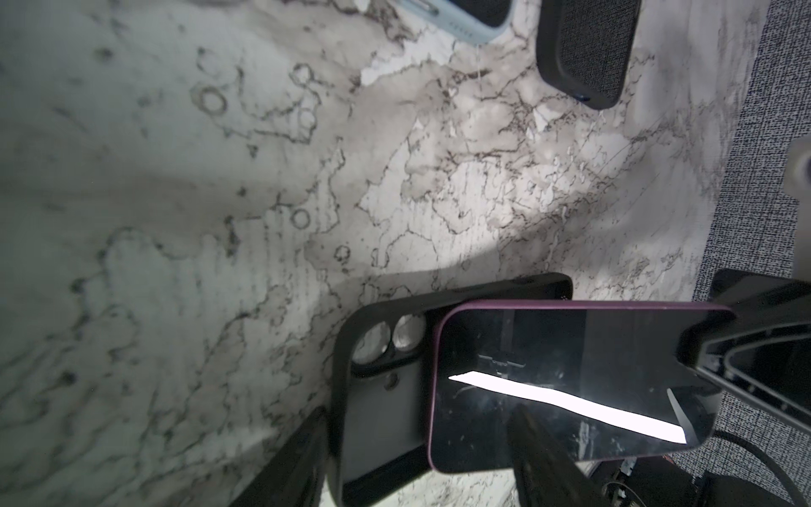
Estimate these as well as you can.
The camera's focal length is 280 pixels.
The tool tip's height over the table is 0.8 inches.
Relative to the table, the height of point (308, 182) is 0.0 inches.
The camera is 3.3 inches above the table.
